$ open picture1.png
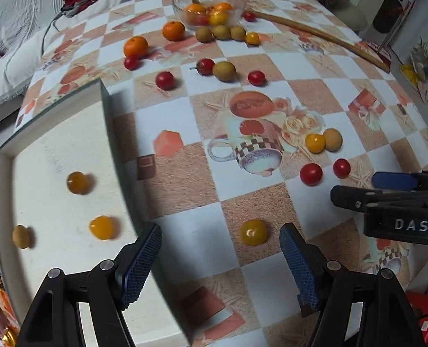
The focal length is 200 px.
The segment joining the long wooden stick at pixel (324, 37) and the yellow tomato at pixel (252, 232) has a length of 15.4 inches.
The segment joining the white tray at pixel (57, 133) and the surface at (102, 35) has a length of 9.7 inches.
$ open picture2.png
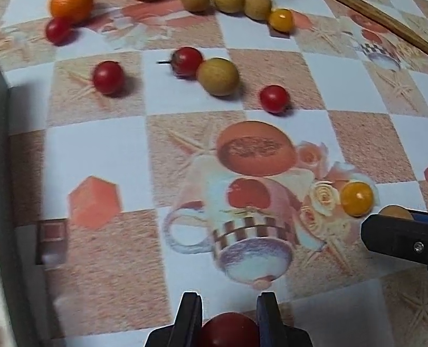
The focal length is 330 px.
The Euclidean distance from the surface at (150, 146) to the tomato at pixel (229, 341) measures 5.0 inches.
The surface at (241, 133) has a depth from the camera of 8.2 inches.
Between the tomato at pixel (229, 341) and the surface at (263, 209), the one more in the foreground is the tomato at pixel (229, 341).
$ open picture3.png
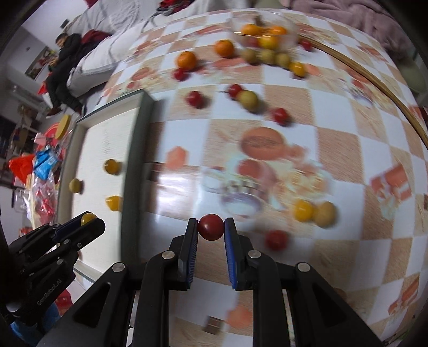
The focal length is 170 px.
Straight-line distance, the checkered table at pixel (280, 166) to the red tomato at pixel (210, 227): 3.9 inches.
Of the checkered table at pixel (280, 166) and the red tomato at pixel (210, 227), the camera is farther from the checkered table.
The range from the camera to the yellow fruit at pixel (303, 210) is 5.1 inches.
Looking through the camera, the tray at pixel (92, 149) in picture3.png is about 9.9 inches away.
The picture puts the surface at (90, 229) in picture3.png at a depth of 4.8 inches.
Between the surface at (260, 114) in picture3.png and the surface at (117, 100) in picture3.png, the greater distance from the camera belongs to the surface at (117, 100) in picture3.png.
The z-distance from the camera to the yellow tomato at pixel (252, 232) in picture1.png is 5.9 inches.
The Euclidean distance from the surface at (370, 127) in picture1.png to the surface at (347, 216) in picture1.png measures 5.6 inches.
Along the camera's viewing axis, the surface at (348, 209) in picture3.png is 5.0 inches out.
